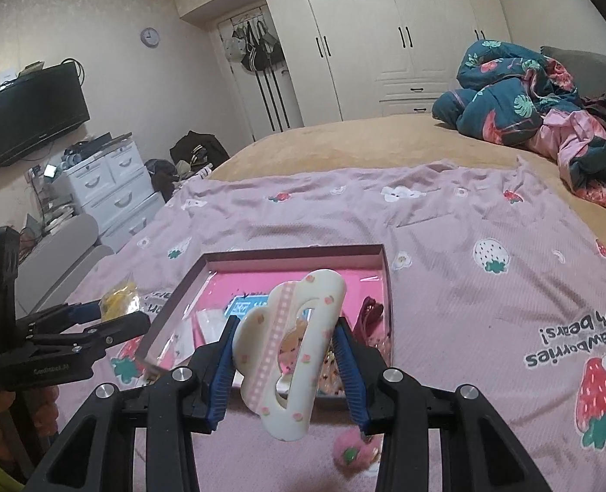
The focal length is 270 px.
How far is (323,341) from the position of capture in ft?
0.329

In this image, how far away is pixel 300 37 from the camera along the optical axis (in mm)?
2006

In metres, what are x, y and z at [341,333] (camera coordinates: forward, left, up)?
(0.101, -0.016, -0.035)

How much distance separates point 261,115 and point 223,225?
3105 millimetres

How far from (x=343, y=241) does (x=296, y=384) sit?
0.365 meters

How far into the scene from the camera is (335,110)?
7.925 feet

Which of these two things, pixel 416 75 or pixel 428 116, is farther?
pixel 416 75

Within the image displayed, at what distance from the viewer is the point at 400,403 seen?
0.060 meters

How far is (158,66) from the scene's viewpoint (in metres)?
1.815

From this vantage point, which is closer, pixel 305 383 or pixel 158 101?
pixel 305 383

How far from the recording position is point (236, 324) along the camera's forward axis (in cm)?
10.8

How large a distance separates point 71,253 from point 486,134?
6.348 feet

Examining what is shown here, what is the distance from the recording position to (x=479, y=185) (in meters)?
0.509

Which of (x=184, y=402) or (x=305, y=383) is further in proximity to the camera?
(x=305, y=383)

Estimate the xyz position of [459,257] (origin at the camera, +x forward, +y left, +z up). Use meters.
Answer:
(0.340, -0.228, -0.014)

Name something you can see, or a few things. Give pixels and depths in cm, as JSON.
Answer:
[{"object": "box", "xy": [298, 250], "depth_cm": 40.8}, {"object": "pink strawberry pom-pom", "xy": [353, 448], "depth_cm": 16.5}]

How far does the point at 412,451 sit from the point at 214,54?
380.3 cm

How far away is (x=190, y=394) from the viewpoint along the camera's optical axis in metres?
0.066
